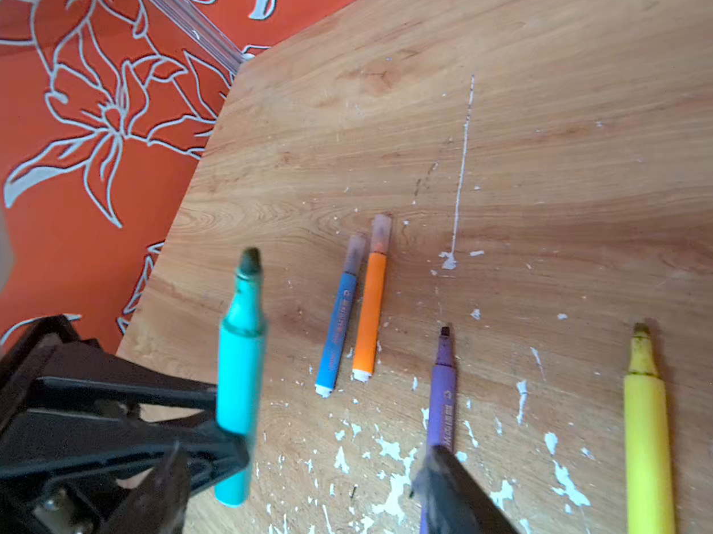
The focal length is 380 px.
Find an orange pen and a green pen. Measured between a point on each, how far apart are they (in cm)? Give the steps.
Orange pen: pixel (382, 223), depth ~ 34.2 cm
Green pen: pixel (241, 359), depth ~ 12.1 cm
Difference in the image plane ~ 10.3 cm
Depth difference = 34.2 - 12.1 = 22.1 cm
Straight-line distance = sqrt(difference in the image plane**2 + depth difference**2) = sqrt(10.3**2 + 22.1**2) = 24.4 cm
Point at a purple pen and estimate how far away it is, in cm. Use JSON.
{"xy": [442, 384], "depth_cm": 24.8}
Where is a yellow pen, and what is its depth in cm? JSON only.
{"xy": [652, 516], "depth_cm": 16.5}
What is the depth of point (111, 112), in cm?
68.4
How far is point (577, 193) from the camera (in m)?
0.248
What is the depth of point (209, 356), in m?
0.467
